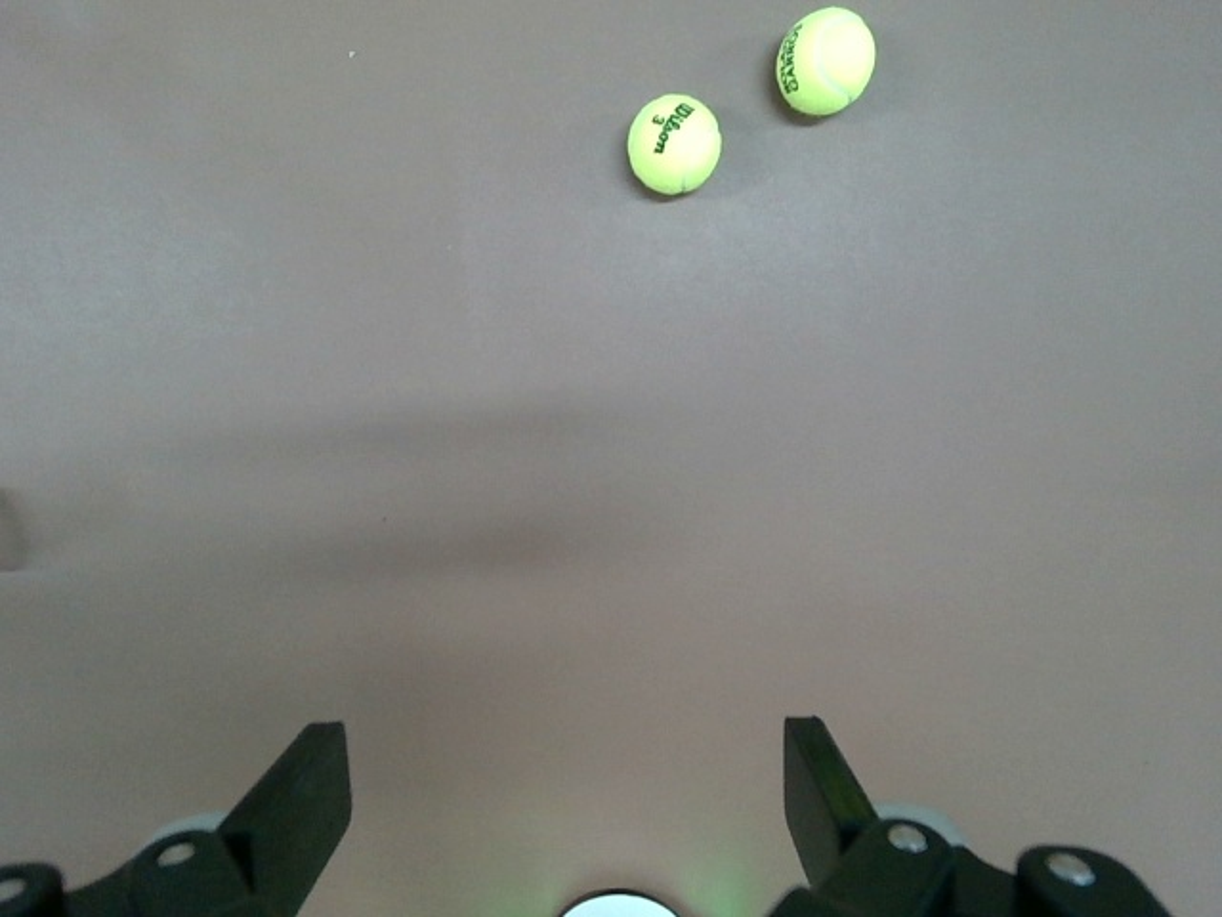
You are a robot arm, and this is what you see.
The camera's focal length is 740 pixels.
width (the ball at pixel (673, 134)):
2.7 inches.
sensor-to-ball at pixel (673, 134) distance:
20.4 inches.
